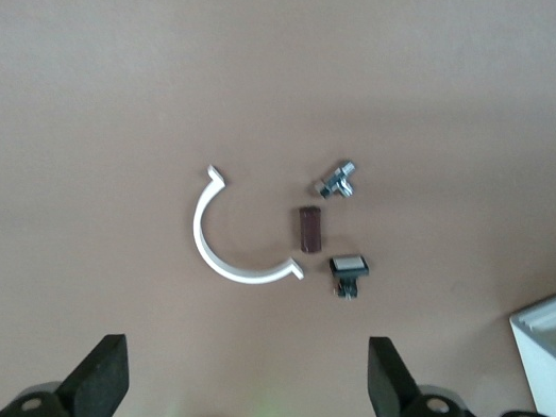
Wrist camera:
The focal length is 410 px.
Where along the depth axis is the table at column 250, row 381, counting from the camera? 661 millimeters
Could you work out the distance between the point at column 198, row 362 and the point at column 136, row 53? 455 millimeters
